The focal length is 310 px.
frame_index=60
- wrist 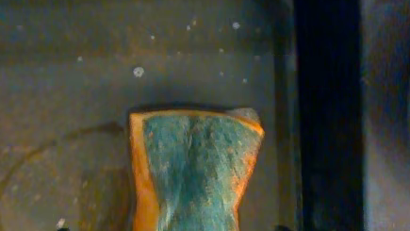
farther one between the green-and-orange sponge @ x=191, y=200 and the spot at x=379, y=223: spot at x=379, y=223
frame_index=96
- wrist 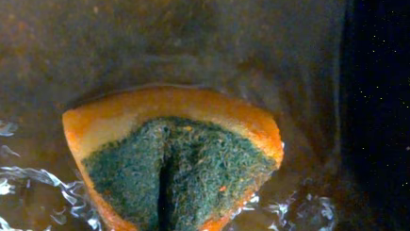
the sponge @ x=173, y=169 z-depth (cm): 7.9
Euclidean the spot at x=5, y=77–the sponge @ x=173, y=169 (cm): 5.6
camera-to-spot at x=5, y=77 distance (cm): 8.5
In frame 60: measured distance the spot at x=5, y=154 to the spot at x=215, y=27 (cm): 11.8
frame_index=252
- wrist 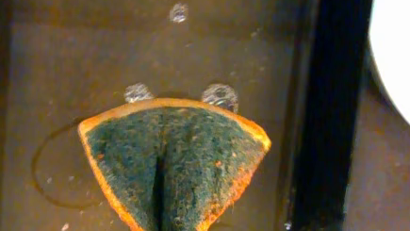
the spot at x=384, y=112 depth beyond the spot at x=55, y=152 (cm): 2.7
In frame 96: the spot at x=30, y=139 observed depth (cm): 8.6
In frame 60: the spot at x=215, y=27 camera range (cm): 15.6
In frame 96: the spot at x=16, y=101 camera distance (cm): 8.4
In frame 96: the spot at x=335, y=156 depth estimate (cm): 10.3
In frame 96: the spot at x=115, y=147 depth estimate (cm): 8.0
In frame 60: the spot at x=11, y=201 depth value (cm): 13.3
